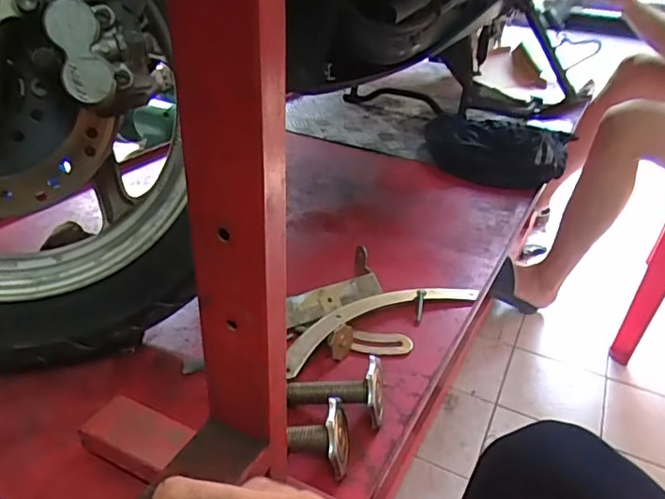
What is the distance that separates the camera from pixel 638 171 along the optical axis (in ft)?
3.952

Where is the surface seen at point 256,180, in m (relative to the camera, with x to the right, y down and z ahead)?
(-0.030, -0.027, 0.216)

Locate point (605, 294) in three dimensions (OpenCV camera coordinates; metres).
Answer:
(0.732, 0.122, 1.472)

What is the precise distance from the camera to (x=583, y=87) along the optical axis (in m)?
1.348

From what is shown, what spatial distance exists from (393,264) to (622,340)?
0.878m

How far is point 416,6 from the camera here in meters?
0.637

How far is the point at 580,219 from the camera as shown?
1322mm

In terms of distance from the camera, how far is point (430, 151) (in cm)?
99.7

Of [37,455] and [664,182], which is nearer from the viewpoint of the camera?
[37,455]

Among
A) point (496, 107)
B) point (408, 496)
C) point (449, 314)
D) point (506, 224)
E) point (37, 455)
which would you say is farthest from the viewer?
point (496, 107)

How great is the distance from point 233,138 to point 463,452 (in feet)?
3.238

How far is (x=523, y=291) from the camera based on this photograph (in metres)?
1.390

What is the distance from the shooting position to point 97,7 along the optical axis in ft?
1.182

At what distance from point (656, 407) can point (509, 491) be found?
941mm

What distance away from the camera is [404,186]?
0.898 metres

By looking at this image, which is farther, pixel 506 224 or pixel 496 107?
pixel 496 107

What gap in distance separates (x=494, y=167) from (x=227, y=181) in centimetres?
76.4

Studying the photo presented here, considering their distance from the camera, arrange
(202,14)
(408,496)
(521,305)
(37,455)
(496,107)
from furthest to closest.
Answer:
(521,305), (496,107), (408,496), (37,455), (202,14)

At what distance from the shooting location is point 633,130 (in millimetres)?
1142

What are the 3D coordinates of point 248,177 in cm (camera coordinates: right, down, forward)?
(-3.3, -2.8, 21.6)

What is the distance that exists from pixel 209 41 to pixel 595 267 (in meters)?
1.420

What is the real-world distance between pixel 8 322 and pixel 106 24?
0.246m

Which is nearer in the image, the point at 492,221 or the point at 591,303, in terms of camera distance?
the point at 492,221
